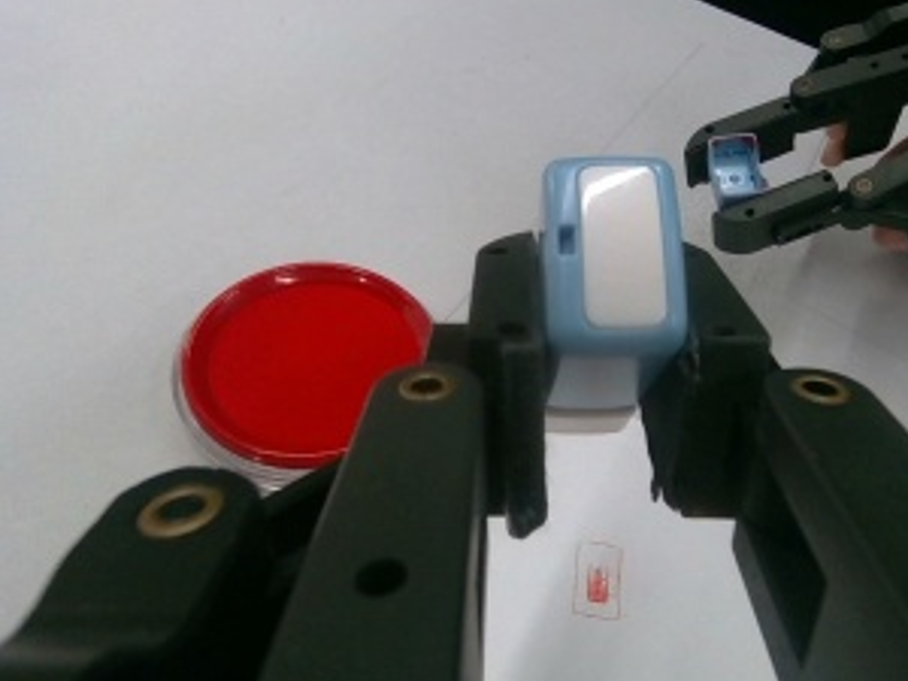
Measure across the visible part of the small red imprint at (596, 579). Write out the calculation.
Actual size: about 2.0 cm
Opposite edges: (595, 615), (599, 542)
Size in the image = sqrt((599 - 595)^2 + (615 - 542)^2) = 73 px
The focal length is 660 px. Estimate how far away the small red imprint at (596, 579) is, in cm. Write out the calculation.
Depth = focal length * actual size / size in the image = 660 * 2.0 / 73 = 18.1 cm
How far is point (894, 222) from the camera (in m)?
0.212
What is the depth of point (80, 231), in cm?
23.0
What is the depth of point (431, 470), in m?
0.065
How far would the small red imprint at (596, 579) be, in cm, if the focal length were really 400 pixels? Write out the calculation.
Depth = focal length * actual size / size in the image = 400 * 2.0 / 73 = 11.0 cm
